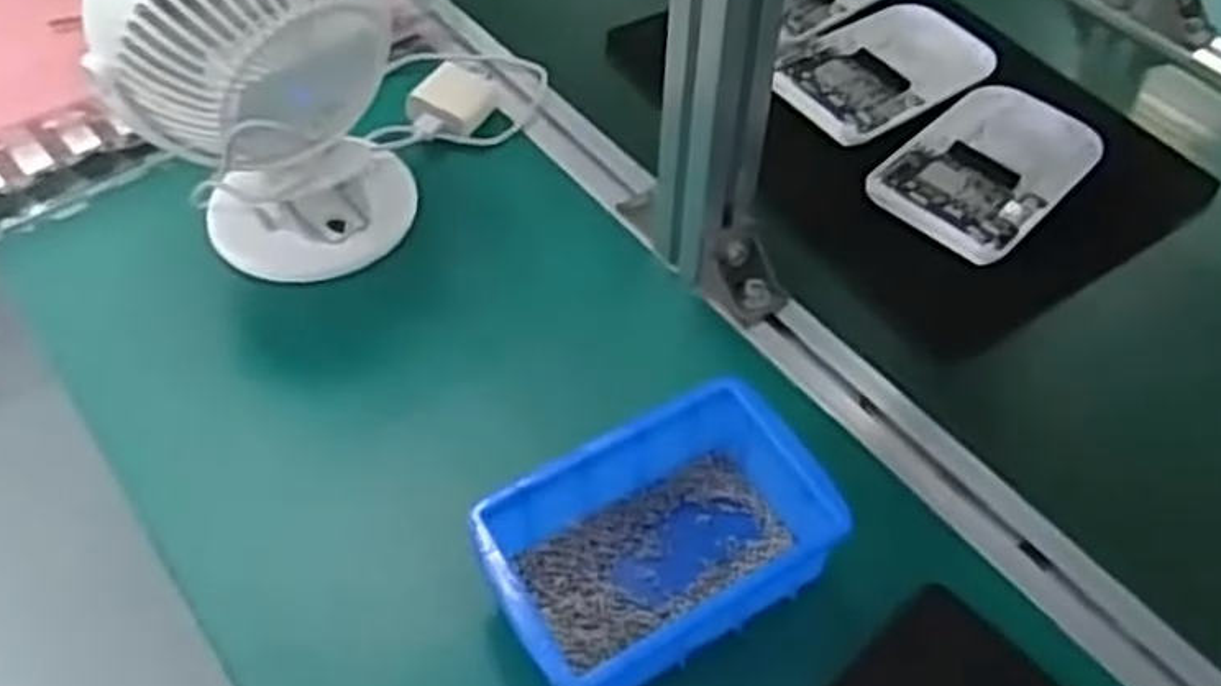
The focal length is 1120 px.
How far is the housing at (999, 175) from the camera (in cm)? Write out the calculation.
Edge pixels: (920, 233), (1049, 104)
Real size ≈ 11.5 cm
Size in the image = sqrt((1049 - 920)^2 + (233 - 104)^2) = 182 px
Depth = focal length * real size / size in the image = 1120 * 11.5 / 182 = 70.8 cm
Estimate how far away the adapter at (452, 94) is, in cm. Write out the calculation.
Edge pixels: (417, 84), (490, 115)
Real size ≈ 5.1 cm
Size in the image = sqrt((490 - 417)^2 + (115 - 84)^2) = 79 px
Depth = focal length * real size / size in the image = 1120 * 5.1 / 79 = 72.3 cm
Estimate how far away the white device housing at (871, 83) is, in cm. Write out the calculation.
Edge pixels: (799, 113), (963, 28)
Real size ≈ 12.6 cm
Size in the image = sqrt((963 - 799)^2 + (113 - 28)^2) = 185 px
Depth = focal length * real size / size in the image = 1120 * 12.6 / 185 = 76.3 cm
